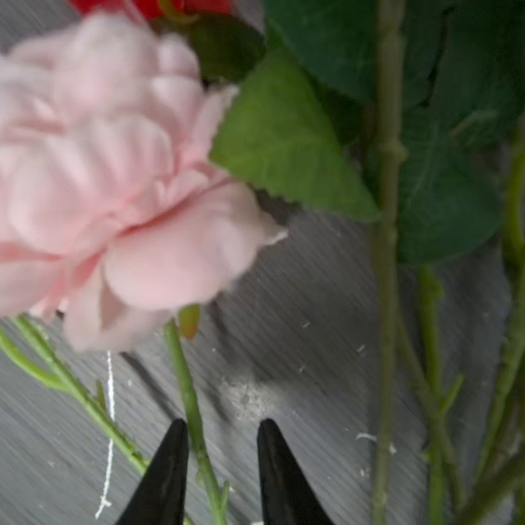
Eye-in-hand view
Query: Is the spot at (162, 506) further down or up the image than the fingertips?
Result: down
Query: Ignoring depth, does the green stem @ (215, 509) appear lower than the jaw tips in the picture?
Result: yes
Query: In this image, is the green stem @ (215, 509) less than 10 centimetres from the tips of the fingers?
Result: yes
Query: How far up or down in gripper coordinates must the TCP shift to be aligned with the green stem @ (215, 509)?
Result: down: 5.3 centimetres
